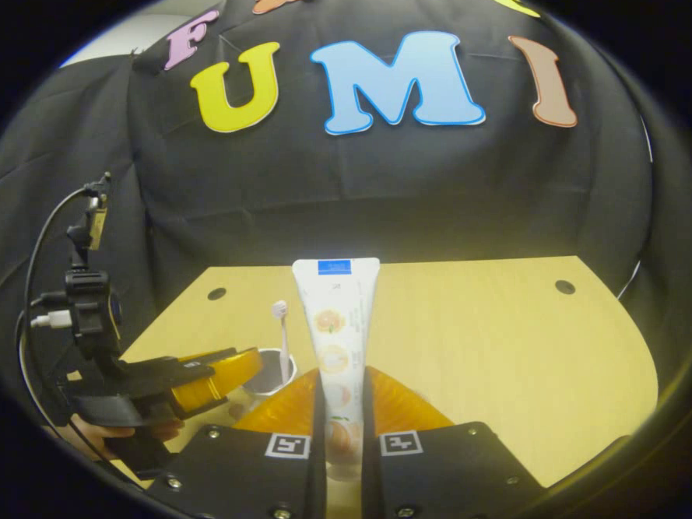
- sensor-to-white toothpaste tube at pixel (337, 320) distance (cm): 11.4
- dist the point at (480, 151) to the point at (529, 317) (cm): 39.7
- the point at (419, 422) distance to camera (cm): 7.8
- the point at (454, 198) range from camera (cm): 52.2
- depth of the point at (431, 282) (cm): 52.4
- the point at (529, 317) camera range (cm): 35.5
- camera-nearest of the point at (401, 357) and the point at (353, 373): point at (353, 373)
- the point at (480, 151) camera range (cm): 43.9
